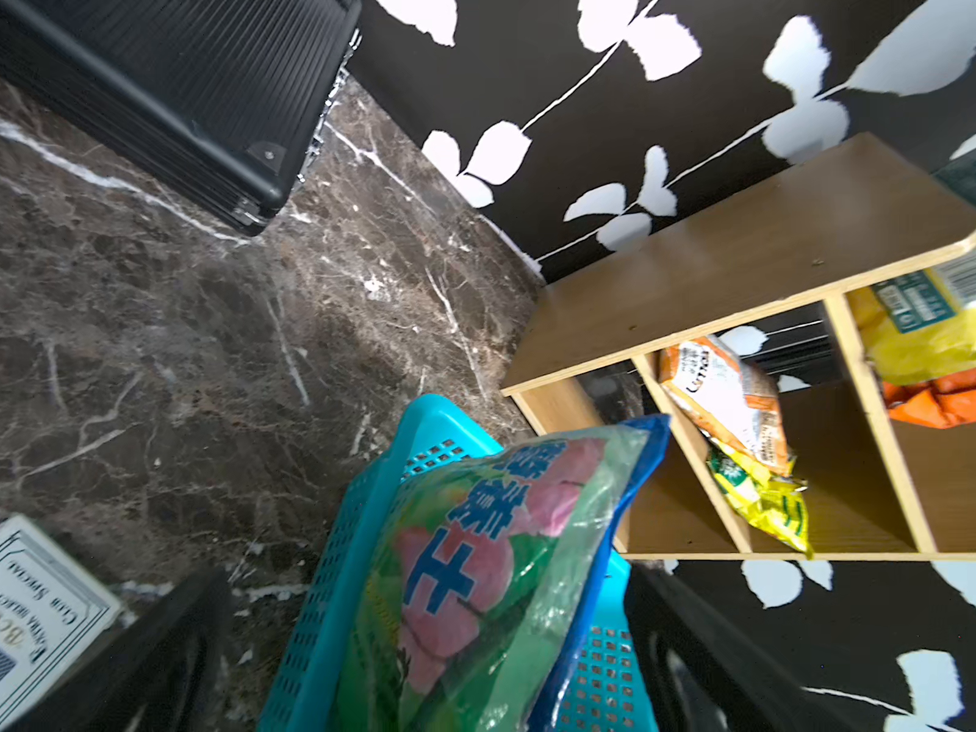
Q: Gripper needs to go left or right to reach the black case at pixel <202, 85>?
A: Left
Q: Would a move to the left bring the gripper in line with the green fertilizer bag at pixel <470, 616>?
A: No
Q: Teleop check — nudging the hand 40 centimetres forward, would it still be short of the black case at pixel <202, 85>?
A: No
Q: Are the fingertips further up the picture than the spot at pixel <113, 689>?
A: Yes
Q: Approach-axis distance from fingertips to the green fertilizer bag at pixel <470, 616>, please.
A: 17 millimetres
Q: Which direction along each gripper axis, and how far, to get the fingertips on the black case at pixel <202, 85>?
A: Left 149 millimetres, then up 115 millimetres, then forward 254 millimetres
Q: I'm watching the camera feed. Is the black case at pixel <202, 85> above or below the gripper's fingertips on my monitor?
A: Above
